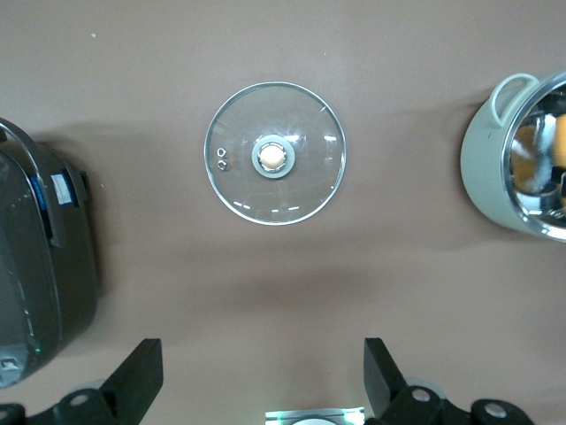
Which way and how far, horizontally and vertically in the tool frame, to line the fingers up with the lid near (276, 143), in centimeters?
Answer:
0.5 cm to the left, 14.3 cm up.
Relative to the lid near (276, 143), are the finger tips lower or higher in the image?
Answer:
Lower.
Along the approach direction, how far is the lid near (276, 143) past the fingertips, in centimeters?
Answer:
39.0 cm.
